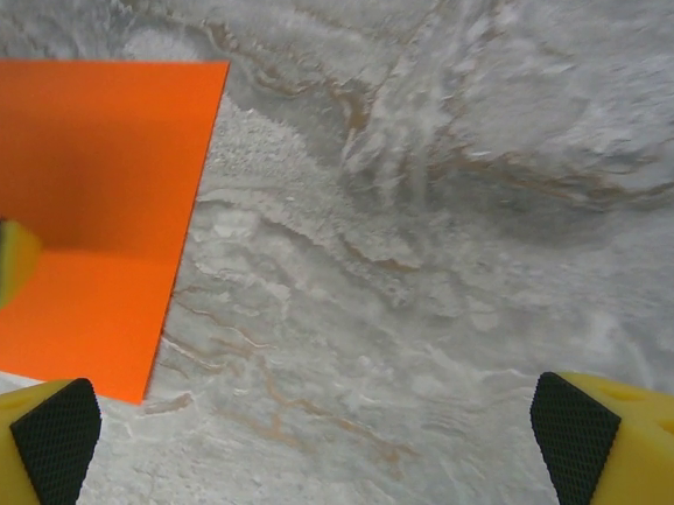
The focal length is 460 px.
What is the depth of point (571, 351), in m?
0.185
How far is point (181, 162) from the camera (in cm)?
25.2
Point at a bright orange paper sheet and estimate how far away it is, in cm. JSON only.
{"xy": [84, 152], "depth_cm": 26.9}
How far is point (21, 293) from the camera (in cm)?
24.9
